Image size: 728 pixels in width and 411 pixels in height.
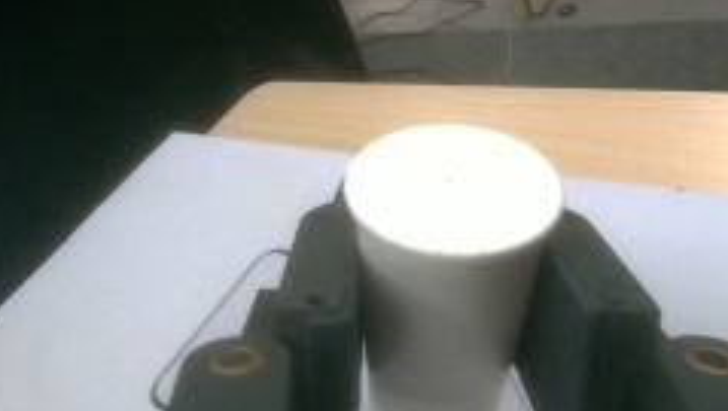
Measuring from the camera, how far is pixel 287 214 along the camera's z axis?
410 millimetres

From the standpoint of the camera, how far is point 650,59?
1.49 meters

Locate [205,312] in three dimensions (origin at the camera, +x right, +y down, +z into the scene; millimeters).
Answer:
(-89, 60, 374)

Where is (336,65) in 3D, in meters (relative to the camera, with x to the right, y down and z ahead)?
(-0.057, -0.298, 1.413)

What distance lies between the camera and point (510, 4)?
190.6 centimetres

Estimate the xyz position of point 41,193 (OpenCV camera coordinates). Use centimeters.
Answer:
(-51.1, -1.9, 105.8)

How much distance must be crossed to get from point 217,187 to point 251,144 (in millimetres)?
45

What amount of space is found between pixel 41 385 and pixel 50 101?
0.80 metres

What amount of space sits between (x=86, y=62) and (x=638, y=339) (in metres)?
1.18

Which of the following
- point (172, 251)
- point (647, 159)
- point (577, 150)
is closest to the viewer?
point (647, 159)

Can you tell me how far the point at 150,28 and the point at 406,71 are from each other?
837 millimetres

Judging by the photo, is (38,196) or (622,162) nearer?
(622,162)

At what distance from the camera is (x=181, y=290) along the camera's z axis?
0.40 m

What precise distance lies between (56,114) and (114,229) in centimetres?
69.3

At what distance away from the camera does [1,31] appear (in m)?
1.00

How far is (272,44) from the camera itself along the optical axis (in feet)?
4.50

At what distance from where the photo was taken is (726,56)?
1.40 m

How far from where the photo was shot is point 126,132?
1.17 m

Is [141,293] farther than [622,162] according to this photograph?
Yes

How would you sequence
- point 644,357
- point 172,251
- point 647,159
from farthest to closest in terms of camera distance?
point 172,251, point 647,159, point 644,357

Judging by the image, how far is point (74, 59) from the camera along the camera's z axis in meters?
1.09

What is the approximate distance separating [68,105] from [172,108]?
194 mm
